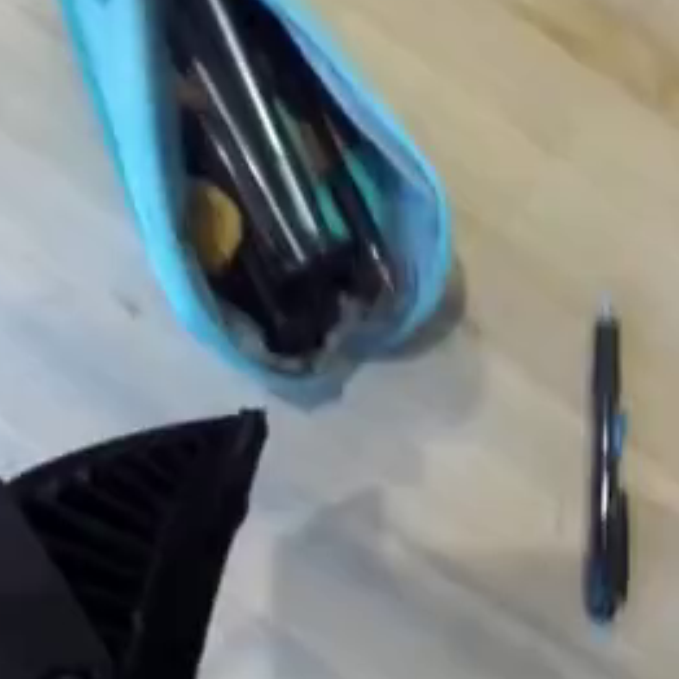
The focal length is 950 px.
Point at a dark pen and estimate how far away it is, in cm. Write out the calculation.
Location: (605, 457)
Edge pixels: (606, 304), (606, 620)
Size in the image = 620 − 304 = 316 px
Real size ≈ 13.5 cm
Depth = focal length × real size / size in the image = 950 × 13.5 / 316 = 40.6 cm
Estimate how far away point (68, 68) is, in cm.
41.4
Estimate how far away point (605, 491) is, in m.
0.400
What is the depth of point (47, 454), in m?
0.389
